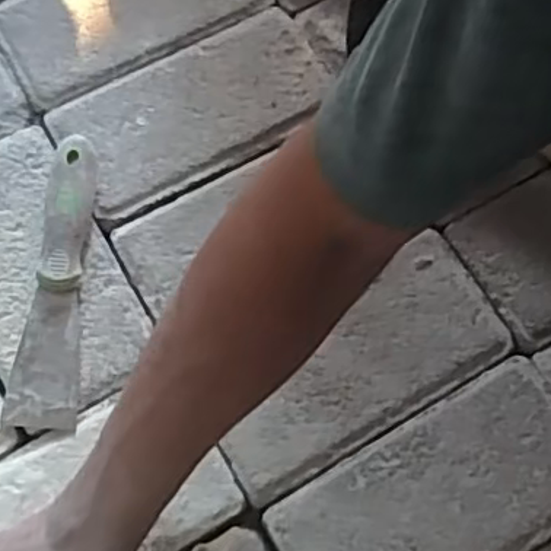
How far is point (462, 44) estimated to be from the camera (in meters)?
0.264

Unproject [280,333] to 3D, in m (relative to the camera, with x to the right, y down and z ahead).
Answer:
(0.002, 0.027, 0.400)

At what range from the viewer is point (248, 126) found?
0.627m

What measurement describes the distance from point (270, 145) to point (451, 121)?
1.125 ft

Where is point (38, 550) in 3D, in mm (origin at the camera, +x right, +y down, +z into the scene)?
(-129, 149, 464)

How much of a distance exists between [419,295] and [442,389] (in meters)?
0.067

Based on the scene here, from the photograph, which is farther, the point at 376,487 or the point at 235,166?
the point at 235,166

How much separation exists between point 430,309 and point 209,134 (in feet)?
0.671

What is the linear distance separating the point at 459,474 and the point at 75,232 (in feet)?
0.995

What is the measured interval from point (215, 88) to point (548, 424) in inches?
13.28

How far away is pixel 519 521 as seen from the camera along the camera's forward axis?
54.9cm

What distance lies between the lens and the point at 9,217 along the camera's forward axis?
0.599 m

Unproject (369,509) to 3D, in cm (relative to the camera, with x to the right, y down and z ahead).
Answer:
(6.0, 14.8, 54.3)

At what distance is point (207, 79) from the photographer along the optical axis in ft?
2.084

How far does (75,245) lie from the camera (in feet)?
1.903

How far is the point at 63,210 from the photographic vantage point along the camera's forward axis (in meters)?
0.577

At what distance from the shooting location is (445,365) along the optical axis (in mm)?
579

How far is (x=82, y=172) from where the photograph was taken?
0.584m

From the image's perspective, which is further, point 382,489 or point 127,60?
point 127,60

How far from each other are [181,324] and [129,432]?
6.9 centimetres
